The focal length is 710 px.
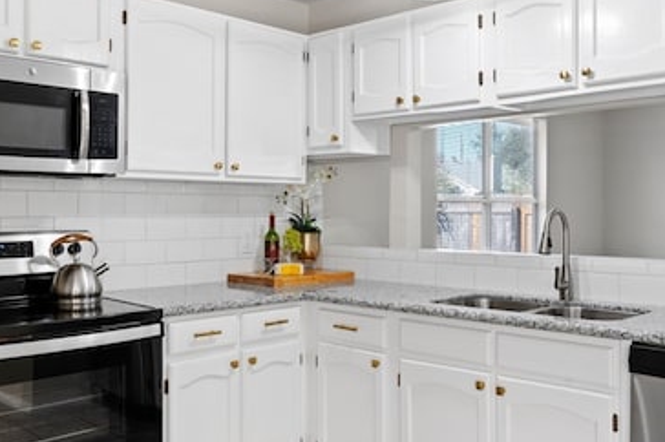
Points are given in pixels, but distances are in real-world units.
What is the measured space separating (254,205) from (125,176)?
1053 mm

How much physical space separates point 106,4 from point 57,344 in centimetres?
139

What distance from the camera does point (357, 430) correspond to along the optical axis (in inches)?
123

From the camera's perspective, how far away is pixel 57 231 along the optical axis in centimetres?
308

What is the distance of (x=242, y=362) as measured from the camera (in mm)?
3051

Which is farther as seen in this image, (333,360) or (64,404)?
(333,360)

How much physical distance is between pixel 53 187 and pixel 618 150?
2421 millimetres

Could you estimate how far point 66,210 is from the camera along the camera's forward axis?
313cm

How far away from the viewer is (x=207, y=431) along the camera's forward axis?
9.60 feet

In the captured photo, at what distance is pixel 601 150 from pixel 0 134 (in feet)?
7.99

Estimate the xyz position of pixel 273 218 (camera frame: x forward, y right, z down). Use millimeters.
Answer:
(3935, -329, -15)

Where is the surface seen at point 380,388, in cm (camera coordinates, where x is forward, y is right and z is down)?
(302, 20, 71)

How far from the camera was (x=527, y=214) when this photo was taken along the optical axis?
3474 mm

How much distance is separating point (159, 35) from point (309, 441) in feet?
6.41

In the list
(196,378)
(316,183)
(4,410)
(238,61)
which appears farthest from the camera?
(316,183)

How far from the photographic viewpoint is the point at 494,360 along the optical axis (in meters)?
2.62

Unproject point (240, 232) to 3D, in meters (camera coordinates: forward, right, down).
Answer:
(3.87, -0.50, 0.06)

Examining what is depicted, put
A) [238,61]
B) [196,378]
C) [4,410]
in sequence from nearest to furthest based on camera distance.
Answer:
[4,410]
[196,378]
[238,61]

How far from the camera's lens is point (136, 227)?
11.1 feet

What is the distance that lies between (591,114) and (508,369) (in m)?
1.27

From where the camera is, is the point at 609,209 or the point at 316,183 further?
the point at 316,183

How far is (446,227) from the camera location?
373cm

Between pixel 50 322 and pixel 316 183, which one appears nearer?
pixel 50 322
